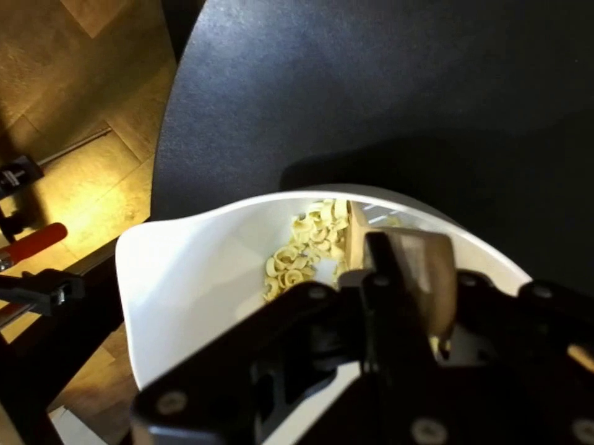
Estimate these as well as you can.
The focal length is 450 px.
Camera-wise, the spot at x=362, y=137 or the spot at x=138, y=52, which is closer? the spot at x=362, y=137
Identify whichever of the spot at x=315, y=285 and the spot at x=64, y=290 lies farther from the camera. the spot at x=64, y=290
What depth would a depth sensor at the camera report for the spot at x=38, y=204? 1.484 meters
